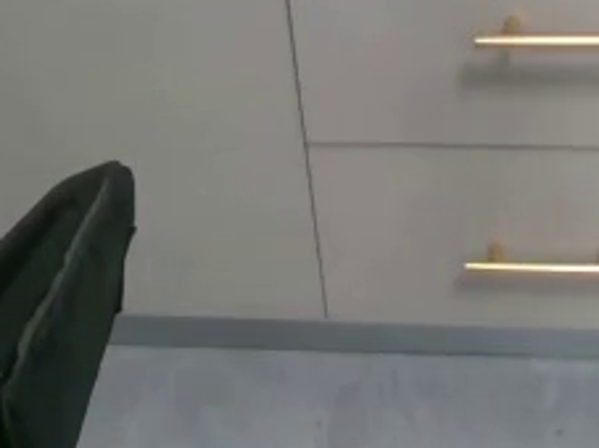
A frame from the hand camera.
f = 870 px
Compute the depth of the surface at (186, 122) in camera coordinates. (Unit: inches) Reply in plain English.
Seen from the camera, the surface at (186, 122) lies at a depth of 26.5 inches.

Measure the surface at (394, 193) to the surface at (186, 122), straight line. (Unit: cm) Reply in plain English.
A string stretched from the surface at (394, 193) to the surface at (186, 122) would measure 17.0 centimetres.

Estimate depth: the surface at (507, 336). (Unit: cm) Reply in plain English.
The surface at (507, 336) sits 85.3 centimetres from the camera.

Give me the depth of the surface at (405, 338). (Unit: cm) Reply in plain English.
The estimated depth of the surface at (405, 338) from the camera is 87.2 centimetres.

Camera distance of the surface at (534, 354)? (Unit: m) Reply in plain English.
The camera is separated from the surface at (534, 354) by 0.862 metres.

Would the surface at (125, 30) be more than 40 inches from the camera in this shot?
no

